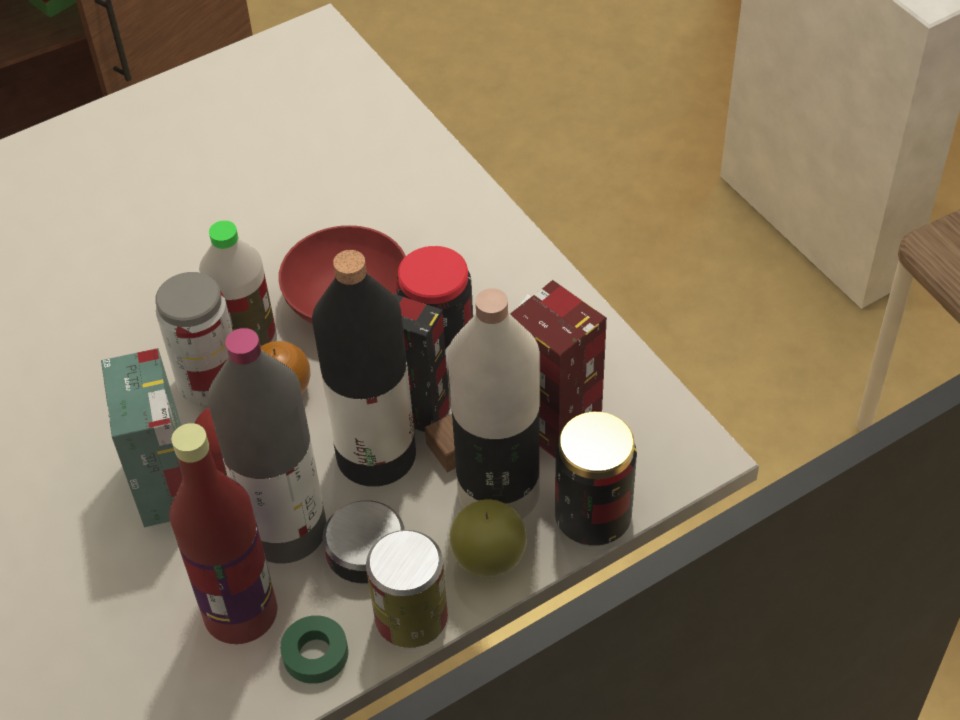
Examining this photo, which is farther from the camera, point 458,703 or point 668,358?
point 668,358

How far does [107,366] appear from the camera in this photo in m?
1.600

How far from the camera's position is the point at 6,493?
1.704 m

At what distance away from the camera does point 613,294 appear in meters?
2.969

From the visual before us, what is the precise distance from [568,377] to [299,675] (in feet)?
1.318

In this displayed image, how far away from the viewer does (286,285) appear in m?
1.837

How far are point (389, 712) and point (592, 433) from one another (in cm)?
61.4

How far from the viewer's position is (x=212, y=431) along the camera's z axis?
1.665m

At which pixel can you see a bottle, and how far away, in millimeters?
(240,281), 1710 millimeters

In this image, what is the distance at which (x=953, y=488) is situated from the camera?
1.245 meters

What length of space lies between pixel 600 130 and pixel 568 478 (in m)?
1.803

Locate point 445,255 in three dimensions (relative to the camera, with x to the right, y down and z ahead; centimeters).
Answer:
(-3.9, -11.7, 176.1)

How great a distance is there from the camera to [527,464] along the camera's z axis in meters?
1.594

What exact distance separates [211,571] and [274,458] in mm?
121

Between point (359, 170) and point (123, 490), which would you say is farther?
point (359, 170)

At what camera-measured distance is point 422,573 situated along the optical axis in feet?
4.912

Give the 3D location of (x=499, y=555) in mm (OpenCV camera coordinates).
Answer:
(20, 196, 1571)

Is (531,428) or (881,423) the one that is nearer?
(881,423)
